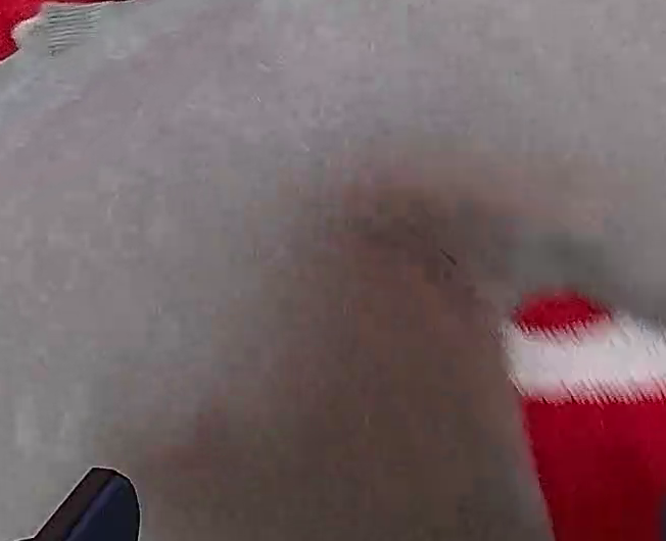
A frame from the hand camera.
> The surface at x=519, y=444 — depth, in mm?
about 138 mm
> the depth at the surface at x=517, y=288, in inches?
about 6.3 in
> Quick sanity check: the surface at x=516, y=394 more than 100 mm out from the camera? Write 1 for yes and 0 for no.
1
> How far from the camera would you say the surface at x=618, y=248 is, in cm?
about 15.3 cm
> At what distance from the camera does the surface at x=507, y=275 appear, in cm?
about 16.1 cm
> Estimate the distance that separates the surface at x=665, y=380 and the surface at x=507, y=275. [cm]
about 5.0 cm
